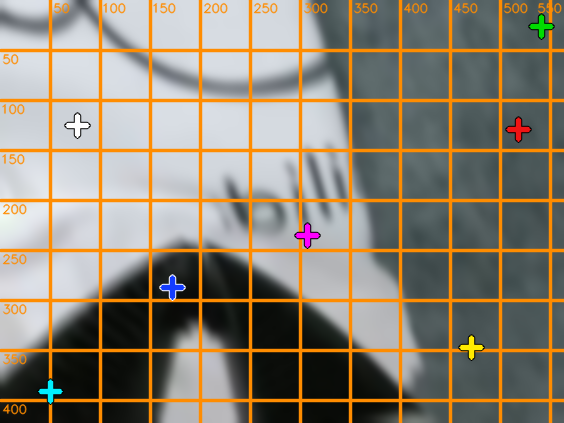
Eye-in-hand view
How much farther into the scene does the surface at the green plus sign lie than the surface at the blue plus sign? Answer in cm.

6.2 cm

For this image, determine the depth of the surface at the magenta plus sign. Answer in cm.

18.6 cm

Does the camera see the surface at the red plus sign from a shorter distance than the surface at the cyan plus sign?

no

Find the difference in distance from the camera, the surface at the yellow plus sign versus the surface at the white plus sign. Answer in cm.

7.2 cm

